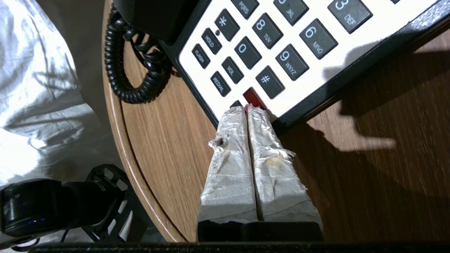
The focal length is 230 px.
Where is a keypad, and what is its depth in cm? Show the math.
Position in the image: (268, 32)
Opposite edges: (258, 19), (275, 42)
Span in the image = √((275 - 258)² + (42 - 19)²) = 29 px
Physical span ≈ 1.5 cm
Depth = focal length · physical span / span in the image = 230 · 1.5 / 29 = 11.9 cm
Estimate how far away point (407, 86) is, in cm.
11.8
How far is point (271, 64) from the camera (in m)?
0.115
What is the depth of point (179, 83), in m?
0.196
